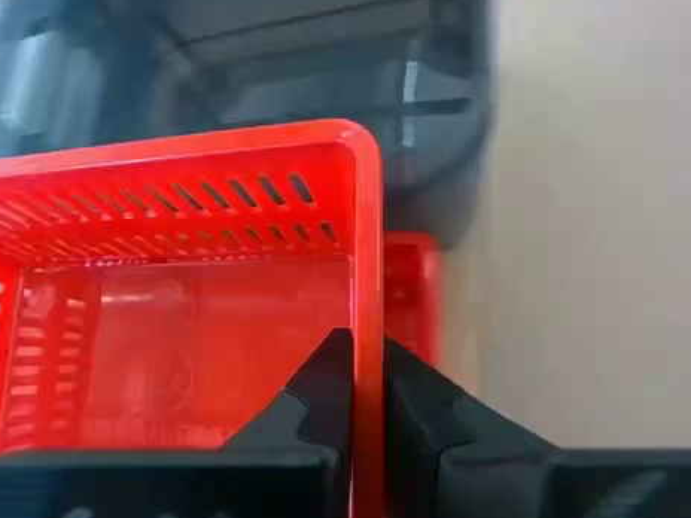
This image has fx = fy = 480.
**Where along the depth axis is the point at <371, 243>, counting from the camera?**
The picture puts the point at <371, 243> at a depth of 85 mm.

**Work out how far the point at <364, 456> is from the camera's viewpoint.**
The range from the camera to the point at <364, 456> is 76 mm.

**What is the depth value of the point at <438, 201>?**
The picture puts the point at <438, 201> at a depth of 275 mm.

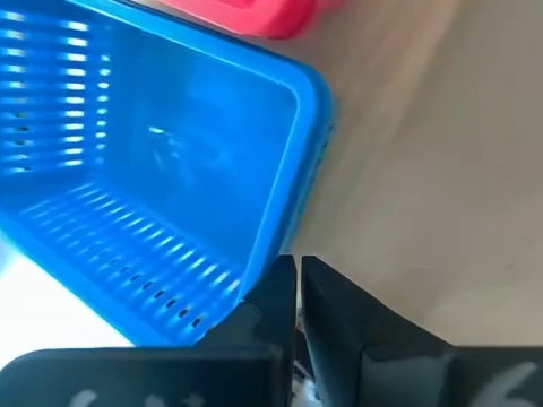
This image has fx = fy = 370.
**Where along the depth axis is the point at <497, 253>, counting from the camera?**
The picture puts the point at <497, 253> at a depth of 178 mm.

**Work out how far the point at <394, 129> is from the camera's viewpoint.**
The range from the camera to the point at <394, 129> is 183 mm.

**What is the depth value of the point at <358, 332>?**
The picture puts the point at <358, 332> at a depth of 62 mm.

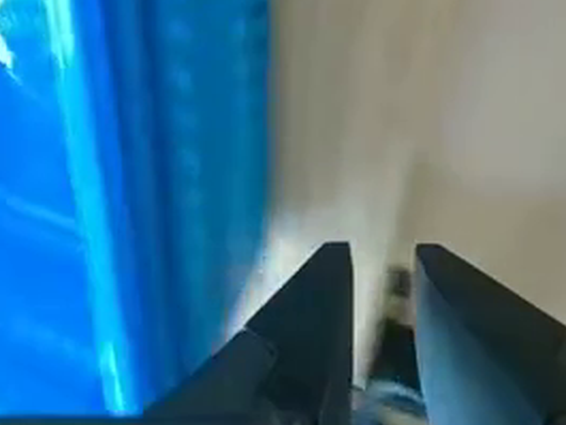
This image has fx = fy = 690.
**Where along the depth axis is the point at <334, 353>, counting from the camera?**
The picture puts the point at <334, 353> at a depth of 72 mm.

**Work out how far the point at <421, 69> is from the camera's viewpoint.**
The range from the camera to the point at <421, 69> is 192 mm.

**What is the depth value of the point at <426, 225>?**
The picture puts the point at <426, 225> at a depth of 221 mm.

